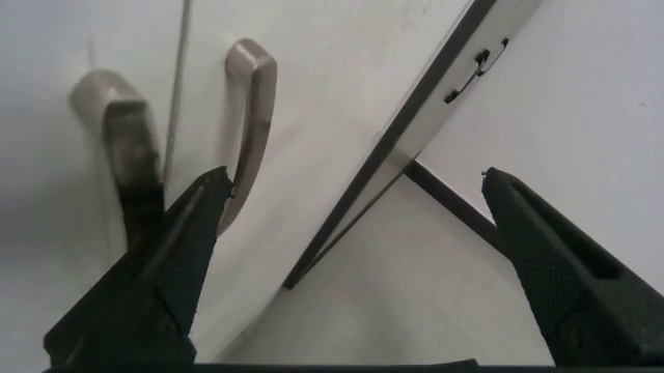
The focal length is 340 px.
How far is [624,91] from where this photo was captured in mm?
760

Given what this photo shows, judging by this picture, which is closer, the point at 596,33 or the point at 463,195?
the point at 596,33

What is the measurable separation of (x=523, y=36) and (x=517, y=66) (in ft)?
0.226

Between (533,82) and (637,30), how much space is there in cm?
20.3

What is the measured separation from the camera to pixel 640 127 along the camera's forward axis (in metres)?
0.774

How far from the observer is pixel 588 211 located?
90.2 centimetres

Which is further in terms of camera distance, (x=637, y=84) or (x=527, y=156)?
(x=527, y=156)

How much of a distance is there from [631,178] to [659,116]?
157mm

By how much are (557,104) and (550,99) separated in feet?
0.064

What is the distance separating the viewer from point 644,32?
0.701 metres

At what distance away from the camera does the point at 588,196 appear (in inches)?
34.85

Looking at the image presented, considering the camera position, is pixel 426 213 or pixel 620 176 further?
pixel 426 213

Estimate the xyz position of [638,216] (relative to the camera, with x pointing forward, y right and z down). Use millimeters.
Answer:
(854, 790, 72)

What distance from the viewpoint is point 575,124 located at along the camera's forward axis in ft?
2.727

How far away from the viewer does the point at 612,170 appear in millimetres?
836

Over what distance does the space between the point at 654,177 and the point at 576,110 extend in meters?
0.245

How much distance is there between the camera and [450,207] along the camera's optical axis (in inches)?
43.45

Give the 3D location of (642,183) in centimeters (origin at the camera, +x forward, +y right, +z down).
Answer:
(81.9, 76.7, -1.0)

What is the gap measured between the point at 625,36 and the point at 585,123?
19.5 cm

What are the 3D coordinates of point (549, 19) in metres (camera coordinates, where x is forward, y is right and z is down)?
(0.765, 0.501, -0.386)

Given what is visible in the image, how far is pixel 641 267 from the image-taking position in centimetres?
90.8
